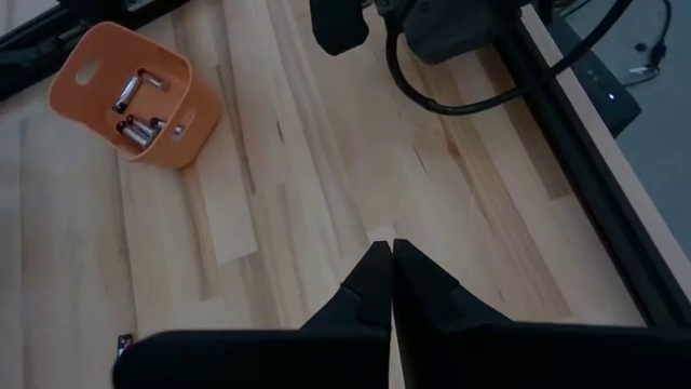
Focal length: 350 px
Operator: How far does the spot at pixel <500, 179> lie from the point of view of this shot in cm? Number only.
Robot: 27.1
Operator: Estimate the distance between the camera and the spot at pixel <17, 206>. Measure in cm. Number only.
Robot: 39.9
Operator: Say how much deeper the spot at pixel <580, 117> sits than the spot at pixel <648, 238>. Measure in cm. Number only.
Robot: 3.6
